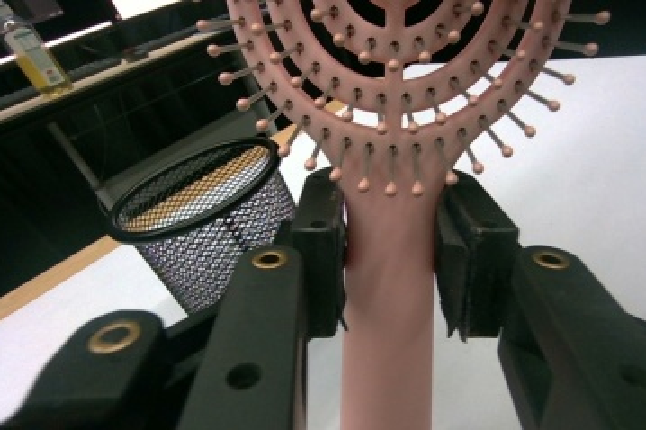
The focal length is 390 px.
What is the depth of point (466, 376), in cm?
17.9
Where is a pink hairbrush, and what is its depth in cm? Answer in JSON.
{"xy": [393, 157], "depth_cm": 8.9}
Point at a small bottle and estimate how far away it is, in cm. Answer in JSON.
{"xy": [17, 33], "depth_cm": 95.9}
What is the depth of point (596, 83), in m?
0.379
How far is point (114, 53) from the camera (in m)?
1.428
